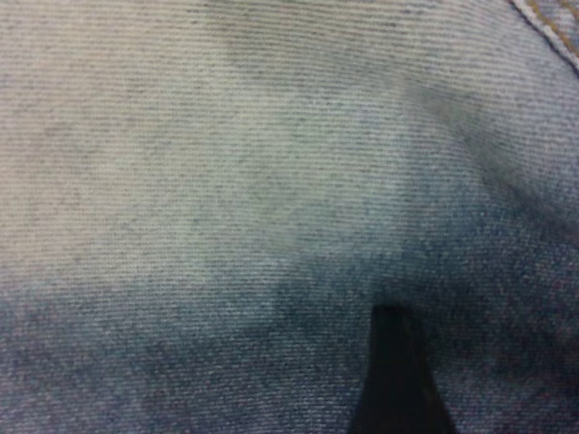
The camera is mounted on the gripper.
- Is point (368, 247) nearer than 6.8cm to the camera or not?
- no
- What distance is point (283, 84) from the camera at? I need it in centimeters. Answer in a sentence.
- From the viewpoint of this photo, point (283, 84) is 11.6cm away.
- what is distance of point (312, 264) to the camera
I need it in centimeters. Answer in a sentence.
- The estimated depth of point (312, 264) from the camera is 12.2cm.
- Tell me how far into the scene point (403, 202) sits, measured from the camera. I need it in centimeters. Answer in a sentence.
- Relative to the camera, point (403, 202) sits at a depth of 11.8cm.
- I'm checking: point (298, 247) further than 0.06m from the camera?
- yes
